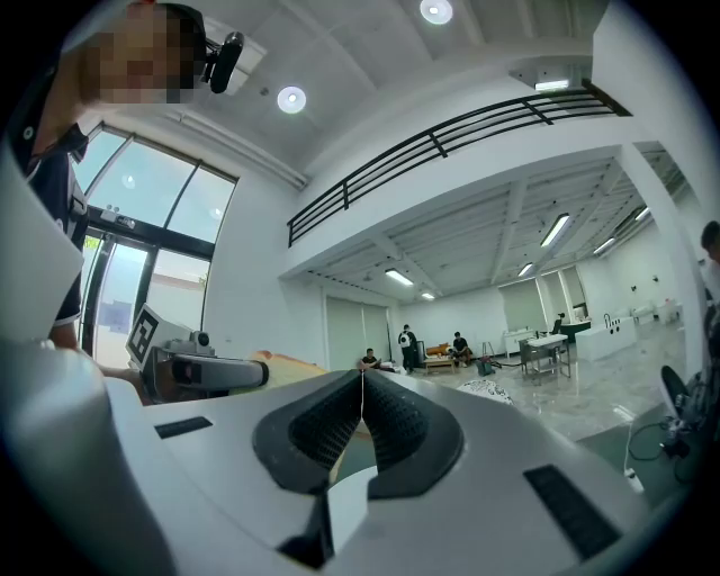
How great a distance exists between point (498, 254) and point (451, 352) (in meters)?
3.233

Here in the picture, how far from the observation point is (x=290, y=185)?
146.51 inches

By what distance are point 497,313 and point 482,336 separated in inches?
37.53

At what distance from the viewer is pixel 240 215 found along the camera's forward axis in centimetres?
267.1

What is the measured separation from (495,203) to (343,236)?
2188 millimetres

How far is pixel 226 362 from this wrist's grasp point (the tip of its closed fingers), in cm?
11.6

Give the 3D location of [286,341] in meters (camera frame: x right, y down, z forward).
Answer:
(-1.377, 0.987, 2.895)

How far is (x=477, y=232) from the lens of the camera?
257.7 centimetres

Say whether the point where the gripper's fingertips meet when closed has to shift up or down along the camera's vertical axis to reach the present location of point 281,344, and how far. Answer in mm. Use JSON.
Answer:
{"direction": "down", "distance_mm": 974}

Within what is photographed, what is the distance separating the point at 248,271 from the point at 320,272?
150.5 cm

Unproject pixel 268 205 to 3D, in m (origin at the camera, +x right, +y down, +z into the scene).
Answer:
(-1.989, -1.759, 3.166)

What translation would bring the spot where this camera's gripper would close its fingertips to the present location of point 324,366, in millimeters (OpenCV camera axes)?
(-783, 1627, 3300)

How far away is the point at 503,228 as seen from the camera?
7.911 feet

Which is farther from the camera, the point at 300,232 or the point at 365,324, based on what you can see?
the point at 365,324

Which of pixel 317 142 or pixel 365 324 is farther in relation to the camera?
pixel 365 324

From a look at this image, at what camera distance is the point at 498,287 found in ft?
16.131

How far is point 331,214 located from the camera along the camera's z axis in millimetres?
2670

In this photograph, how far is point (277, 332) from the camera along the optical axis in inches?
110.32

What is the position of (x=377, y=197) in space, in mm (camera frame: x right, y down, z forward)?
(201, -1141, 2000)

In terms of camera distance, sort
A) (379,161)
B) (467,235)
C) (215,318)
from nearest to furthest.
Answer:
1. (215,318)
2. (379,161)
3. (467,235)

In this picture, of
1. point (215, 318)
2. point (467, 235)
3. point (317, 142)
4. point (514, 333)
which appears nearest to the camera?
point (215, 318)

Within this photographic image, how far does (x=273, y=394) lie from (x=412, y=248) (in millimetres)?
3195

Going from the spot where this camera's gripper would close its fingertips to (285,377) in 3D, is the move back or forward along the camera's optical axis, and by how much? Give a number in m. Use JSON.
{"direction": "forward", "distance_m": 0.030}

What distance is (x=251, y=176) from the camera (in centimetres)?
294.6

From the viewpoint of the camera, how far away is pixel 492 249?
3.181 m

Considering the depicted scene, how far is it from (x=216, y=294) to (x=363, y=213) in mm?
2499

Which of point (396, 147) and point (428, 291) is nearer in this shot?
point (396, 147)
